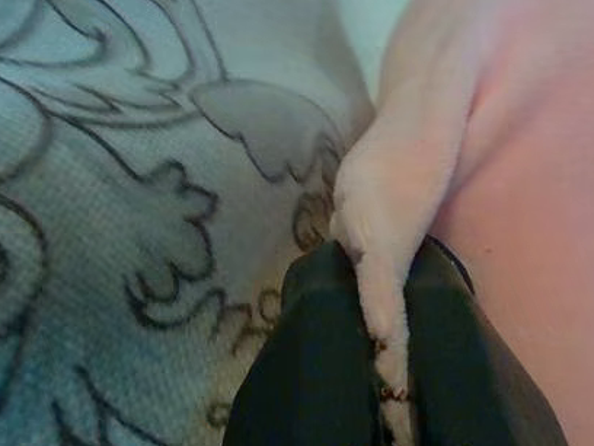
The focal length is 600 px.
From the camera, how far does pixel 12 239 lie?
0.07 m

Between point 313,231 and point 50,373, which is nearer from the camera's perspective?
point 50,373

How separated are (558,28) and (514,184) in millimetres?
31

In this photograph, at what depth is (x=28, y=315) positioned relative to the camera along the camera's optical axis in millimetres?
71

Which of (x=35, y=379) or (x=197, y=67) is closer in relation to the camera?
(x=35, y=379)

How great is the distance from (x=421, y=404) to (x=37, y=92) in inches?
2.67

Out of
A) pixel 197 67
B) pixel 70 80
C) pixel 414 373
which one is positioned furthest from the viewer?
pixel 197 67

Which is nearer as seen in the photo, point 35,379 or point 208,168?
point 35,379

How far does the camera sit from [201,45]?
0.404ft

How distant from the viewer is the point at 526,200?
3.62 inches

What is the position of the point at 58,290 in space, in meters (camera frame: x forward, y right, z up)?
(0.073, -0.029, -0.008)

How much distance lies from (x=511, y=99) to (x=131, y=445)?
3.03 inches

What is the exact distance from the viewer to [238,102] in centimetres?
11.4

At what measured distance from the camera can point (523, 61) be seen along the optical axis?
0.323 ft

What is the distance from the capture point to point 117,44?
0.11m

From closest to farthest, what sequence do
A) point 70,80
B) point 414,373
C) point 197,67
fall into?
point 414,373 < point 70,80 < point 197,67

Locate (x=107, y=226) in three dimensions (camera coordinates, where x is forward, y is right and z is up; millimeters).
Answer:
(79, -25, -1)

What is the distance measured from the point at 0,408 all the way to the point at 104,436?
0.01 m

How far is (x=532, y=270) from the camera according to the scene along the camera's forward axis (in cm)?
8.8

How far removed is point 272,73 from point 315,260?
0.06 meters

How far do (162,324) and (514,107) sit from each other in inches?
2.56

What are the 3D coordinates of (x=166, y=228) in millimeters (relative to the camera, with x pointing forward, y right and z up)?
(87, -19, -1)

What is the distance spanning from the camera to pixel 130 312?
7.9cm
